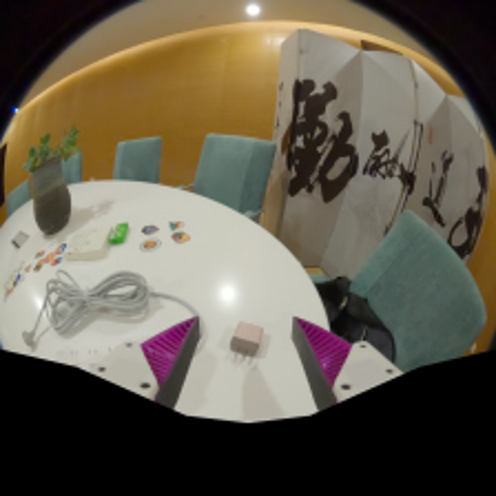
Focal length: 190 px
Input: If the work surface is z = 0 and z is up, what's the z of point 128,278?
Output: Around 2.4 inches.
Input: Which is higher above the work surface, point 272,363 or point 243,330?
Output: Point 243,330.
